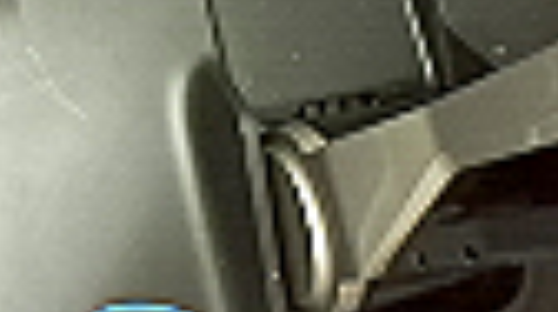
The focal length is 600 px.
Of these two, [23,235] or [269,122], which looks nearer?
[23,235]

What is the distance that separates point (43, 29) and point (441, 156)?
25.8 centimetres

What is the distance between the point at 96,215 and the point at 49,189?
33 mm

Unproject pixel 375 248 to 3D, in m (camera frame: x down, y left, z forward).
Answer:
(0.046, -0.047, 0.299)

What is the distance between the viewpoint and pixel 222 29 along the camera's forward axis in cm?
44.0

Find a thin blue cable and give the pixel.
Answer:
(169, 308)

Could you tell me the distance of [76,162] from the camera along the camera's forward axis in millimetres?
368

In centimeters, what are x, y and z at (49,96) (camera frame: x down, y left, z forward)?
(-3.8, 14.4, 36.6)

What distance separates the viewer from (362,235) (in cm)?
30.6

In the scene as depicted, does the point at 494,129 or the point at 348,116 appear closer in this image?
the point at 494,129

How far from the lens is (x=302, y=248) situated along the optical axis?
13.93 inches

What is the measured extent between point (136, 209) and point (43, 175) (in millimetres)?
61

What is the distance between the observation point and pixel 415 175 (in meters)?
0.266

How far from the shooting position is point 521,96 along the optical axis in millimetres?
211

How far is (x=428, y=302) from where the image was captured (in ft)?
1.537

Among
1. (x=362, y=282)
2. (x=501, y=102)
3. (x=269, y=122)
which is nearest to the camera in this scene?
(x=501, y=102)

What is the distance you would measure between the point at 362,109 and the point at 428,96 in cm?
6.5

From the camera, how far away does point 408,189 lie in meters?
0.272
